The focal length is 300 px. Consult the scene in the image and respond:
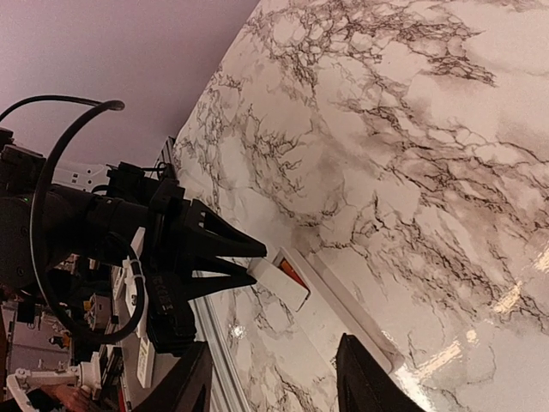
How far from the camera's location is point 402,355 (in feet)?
0.580

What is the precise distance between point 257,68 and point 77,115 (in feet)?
1.564

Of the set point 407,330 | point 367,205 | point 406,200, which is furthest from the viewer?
point 367,205

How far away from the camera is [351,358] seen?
79 millimetres

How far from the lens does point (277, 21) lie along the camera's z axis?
447 mm

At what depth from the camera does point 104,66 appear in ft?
1.828

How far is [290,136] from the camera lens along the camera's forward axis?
1.112 feet

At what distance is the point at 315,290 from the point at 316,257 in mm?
42

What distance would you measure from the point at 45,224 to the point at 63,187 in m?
0.089

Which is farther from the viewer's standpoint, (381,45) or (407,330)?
(381,45)

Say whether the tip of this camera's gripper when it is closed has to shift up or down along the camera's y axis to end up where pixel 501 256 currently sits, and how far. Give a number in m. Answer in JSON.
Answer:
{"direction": "up", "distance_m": 0.019}

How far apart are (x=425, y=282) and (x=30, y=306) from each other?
376.6 cm

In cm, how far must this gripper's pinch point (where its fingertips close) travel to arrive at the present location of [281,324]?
19.5

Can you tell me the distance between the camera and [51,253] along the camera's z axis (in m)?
0.146

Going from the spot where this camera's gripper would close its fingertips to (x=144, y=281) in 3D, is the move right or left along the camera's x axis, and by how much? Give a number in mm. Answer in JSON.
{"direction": "left", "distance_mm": 76}

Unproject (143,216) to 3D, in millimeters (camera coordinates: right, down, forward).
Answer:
(-99, 10, 222)

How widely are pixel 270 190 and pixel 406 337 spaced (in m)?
0.218

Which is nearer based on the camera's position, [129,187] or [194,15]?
[129,187]

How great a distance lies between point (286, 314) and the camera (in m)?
0.275

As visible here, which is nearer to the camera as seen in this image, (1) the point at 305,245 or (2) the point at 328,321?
(2) the point at 328,321

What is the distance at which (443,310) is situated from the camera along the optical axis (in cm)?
16.5

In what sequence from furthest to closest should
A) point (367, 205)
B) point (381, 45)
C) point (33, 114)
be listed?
point (33, 114)
point (381, 45)
point (367, 205)

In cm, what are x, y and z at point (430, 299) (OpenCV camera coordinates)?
(11.1, 6.6, 17.5)

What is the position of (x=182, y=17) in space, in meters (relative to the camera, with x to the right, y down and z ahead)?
(-0.192, -0.418, 0.555)

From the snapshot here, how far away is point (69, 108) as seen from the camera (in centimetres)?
58.1

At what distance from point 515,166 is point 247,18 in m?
0.650

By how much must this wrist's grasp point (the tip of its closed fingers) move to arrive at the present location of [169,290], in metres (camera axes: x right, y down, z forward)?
(-0.062, 0.001, 0.072)
